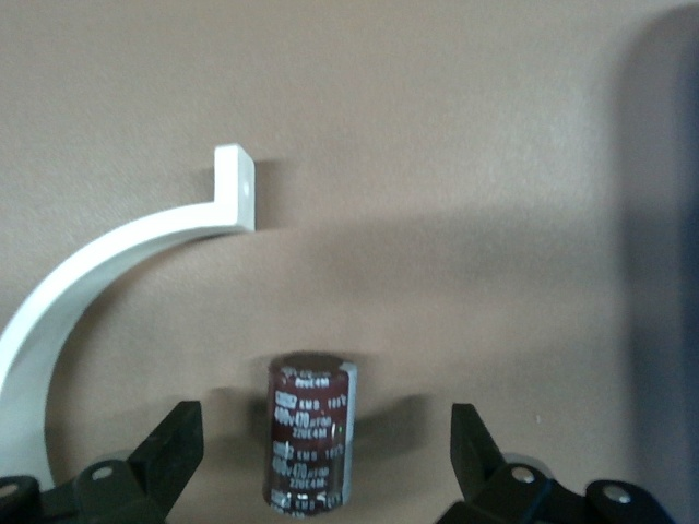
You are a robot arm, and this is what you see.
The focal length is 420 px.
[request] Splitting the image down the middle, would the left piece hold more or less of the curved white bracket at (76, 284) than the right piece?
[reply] more
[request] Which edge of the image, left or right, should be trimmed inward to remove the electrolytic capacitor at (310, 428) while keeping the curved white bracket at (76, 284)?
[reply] right
